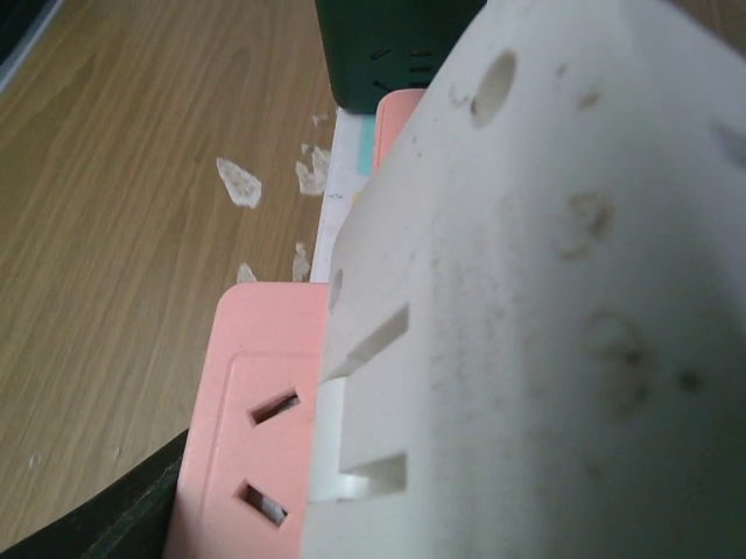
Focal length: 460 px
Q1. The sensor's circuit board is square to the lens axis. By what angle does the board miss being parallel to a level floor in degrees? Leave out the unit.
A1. 29

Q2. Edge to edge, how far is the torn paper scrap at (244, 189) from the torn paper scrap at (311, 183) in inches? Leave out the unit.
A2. 0.6

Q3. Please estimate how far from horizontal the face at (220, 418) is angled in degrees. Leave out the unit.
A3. 3

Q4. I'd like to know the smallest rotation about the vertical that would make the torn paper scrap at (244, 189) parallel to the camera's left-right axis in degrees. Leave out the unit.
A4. 48

